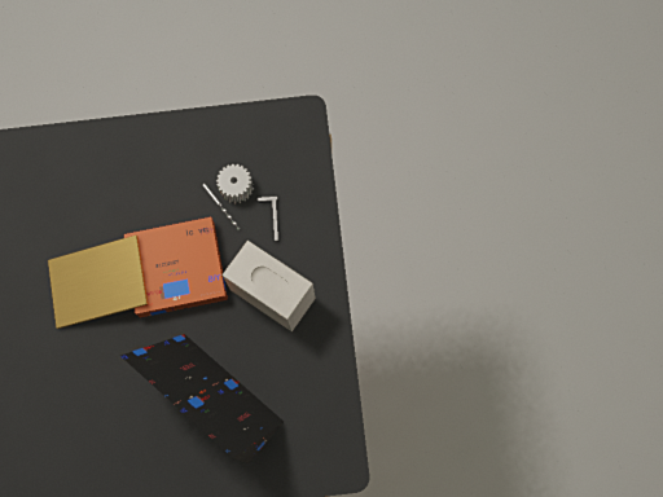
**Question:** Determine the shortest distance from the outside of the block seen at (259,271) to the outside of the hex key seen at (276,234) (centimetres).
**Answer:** 2.4

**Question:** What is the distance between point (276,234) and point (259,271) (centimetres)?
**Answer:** 7.4

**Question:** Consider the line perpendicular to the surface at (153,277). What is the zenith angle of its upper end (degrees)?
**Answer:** 0

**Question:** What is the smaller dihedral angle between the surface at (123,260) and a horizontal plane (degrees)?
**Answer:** 13

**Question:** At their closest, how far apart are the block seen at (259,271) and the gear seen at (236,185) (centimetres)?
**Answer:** 6.0

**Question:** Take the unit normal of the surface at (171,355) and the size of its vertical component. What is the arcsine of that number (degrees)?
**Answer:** 25

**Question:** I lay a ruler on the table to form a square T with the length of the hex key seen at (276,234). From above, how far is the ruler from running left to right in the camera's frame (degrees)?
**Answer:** 1

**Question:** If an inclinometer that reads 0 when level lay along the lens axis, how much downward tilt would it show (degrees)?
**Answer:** 74

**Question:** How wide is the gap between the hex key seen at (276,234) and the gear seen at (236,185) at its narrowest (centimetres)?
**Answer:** 0.9

